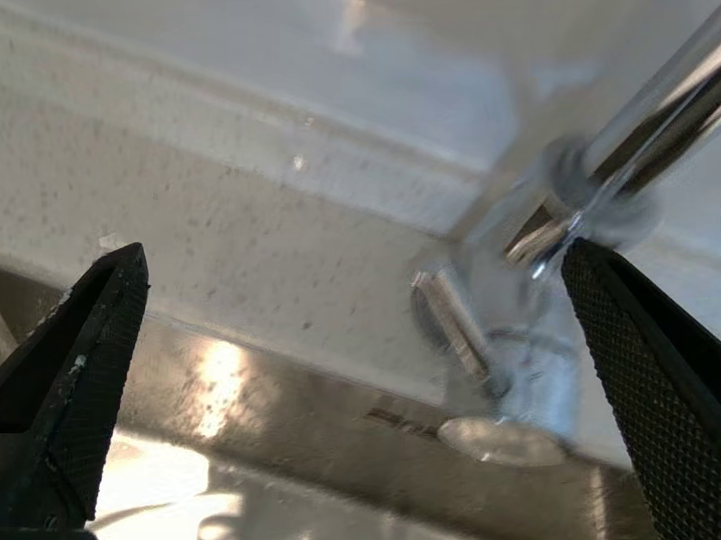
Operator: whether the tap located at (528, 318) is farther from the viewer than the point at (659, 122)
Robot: Yes
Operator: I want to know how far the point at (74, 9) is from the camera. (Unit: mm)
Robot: Approx. 254mm
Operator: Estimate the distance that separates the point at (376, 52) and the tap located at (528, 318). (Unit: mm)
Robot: Approx. 132mm
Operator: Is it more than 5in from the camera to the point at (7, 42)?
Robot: Yes
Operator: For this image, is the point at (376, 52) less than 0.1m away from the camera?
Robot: No
